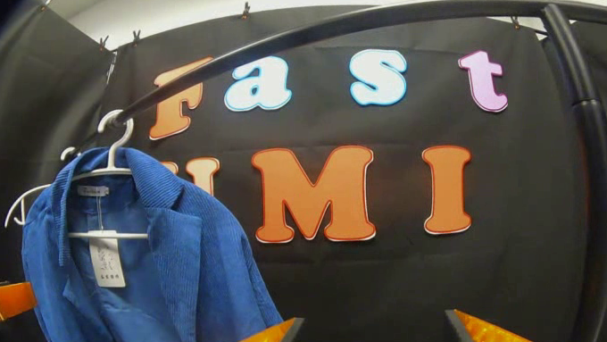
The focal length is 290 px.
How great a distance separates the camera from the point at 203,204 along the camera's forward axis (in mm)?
392

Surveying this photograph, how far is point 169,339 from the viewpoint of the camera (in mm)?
345

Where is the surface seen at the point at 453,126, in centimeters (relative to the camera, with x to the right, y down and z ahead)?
(47.7, -17.7, 83.3)

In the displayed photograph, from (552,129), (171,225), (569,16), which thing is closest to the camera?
(569,16)

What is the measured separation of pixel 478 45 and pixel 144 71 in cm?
135.1

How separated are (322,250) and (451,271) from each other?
1.374 ft

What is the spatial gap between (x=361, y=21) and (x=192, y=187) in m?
0.331

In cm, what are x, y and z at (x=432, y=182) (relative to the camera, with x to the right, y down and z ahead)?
(39.6, 3.7, 82.0)

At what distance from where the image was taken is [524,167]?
2.459 ft

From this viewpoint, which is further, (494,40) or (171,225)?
(494,40)

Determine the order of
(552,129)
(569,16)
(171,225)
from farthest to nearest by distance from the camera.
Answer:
1. (552,129)
2. (171,225)
3. (569,16)

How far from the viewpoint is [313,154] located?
903 mm

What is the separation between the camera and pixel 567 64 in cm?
9.2

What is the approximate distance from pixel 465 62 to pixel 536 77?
302mm

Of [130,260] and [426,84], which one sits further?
[426,84]

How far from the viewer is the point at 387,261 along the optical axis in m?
0.809

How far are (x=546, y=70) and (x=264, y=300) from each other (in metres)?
1.266

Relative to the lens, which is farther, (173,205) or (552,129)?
(552,129)

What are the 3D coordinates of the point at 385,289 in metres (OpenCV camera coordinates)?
(0.242, 0.420, 0.795)

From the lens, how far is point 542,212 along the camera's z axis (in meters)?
0.706

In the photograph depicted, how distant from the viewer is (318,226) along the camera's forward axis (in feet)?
2.814

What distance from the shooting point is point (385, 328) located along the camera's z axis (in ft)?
2.530

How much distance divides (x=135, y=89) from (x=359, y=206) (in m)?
1.046
